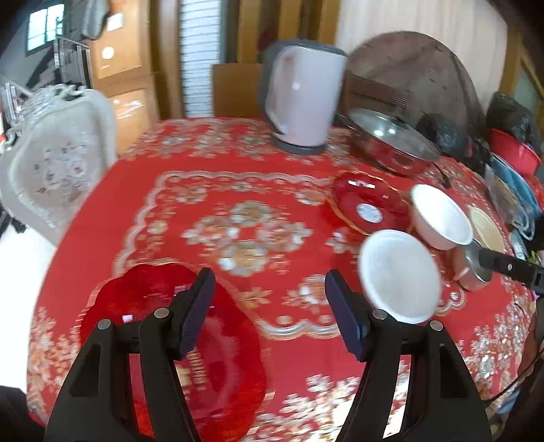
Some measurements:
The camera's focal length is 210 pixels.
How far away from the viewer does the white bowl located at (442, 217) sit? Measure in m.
0.324 m
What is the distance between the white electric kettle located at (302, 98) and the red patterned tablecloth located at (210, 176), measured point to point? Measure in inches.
9.1 in
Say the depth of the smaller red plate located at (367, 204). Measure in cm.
34.8 cm
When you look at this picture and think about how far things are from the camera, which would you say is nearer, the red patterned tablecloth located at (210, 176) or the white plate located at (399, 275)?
the white plate
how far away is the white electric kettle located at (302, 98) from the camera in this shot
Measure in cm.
34.9 cm
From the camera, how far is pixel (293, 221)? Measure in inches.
12.2 in
